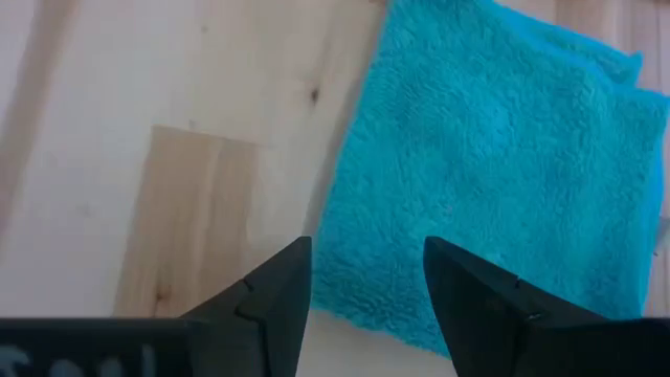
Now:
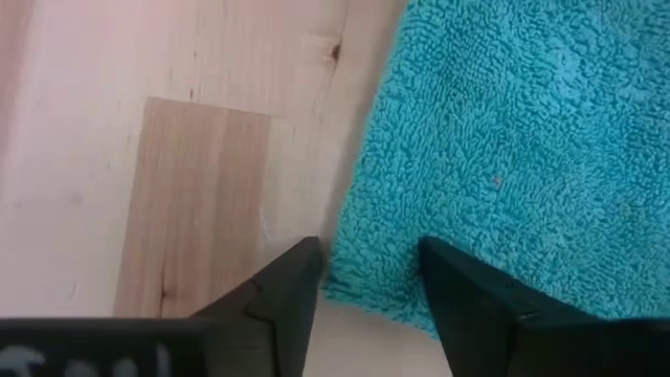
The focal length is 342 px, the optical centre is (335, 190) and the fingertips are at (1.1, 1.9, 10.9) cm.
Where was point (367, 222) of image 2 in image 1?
[336, 237]
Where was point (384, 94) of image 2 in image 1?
[351, 134]
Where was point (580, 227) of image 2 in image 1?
[512, 247]
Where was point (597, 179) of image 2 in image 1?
[523, 208]
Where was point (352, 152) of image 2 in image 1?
[326, 180]
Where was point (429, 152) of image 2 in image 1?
[389, 182]
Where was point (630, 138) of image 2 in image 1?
[547, 176]
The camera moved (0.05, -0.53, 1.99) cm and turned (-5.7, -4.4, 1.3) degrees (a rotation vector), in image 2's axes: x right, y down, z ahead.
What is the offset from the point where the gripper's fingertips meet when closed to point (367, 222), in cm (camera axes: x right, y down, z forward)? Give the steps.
Match in image 1: (336, 237)
Lens distortion: small
Without the rotation = (336, 237) rotated by (5.7, 4.4, -1.3) degrees = (363, 202)
Shift in y = 202 - 222 = -20 px
Pixels from centre = 202 - 190 = 12 px
Depth = (focal length × move down - pixels from centre × move ahead) / shift = (342 × (-0.53) - 12 × 1.99) / (-20) = (-181.26 - 23.88) / (-20) = -205.14 / (-20) = 10.3 cm
Right of the camera = (x - centre x) × depth / focal length = (367 - 335) × 10.3 / 342 = 1.0 cm
Down from the camera = (y - centre y) × depth / focal length = (222 - 190) × 10.3 / 342 = 1.0 cm
Offset = (right, down, depth) - fingertips = (1.0, 1.0, 10.3) - (1.1, 1.9, 10.9) = (-0.1, -0.9, -0.6) cm
Between the fingers? maybe
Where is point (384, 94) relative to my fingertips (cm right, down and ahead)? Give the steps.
Match in image 1: (351, 134)
Lens distortion: small
Without the rotation = (351, 134) rotated by (5.7, 4.4, -1.3) degrees = (376, 97)
Shift in x = 376 - 384 = -8 px, too small to triangulate
Estimated depth ≈ 10.1 cm
Right of the camera = (x - centre x) × depth / focal length = (384 - 335) × 10.1 / 342 = 1.4 cm
Down from the camera = (y - centre y) × depth / focal length = (94 - 190) × 10.1 / 342 = -2.8 cm
Offset = (right, down, depth) - fingertips = (1.4, -2.8, 10.1) - (1.1, 1.9, 10.9) = (0.3, -4.7, -0.8) cm
Between the fingers? no
